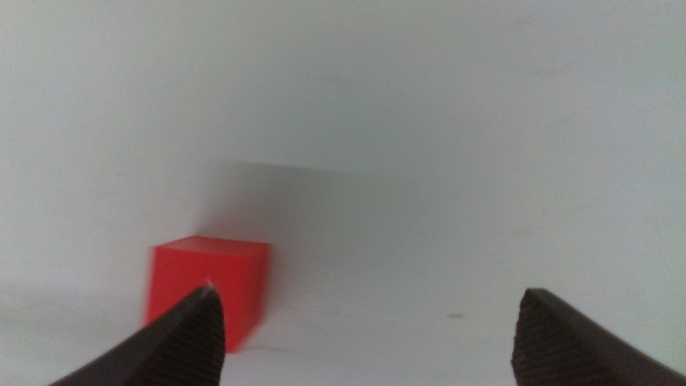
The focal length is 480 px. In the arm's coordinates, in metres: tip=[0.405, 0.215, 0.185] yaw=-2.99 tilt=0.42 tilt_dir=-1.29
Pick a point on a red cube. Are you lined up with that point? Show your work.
Red cube: at (196, 261)
Spot straight below the gripper: (369, 269)
Error right in the image ≈ -0.079 m
Error up in the image ≈ 0.009 m
Image right, in the arm's axes = (cos(yaw), sin(yaw)) = (cos(-2.99), sin(-2.99)) = (-0.989, -0.151)
Image up, in the arm's axes = (-sin(yaw), cos(yaw)) = (0.151, -0.989)
Move = error right · image right + error up · image up = -0.079 · (-0.989, -0.151) + 0.009 · (0.151, -0.989) = (0.079, 0.003) m
Target = tip + move = (0.405, 0.215) + (0.079, 0.003) = (0.484, 0.218) m
Length of the move = √(0.079² + 0.003²) = 0.079 m
Lined up (within 0.02 m)? 0.079 ≥ 0.02, so no
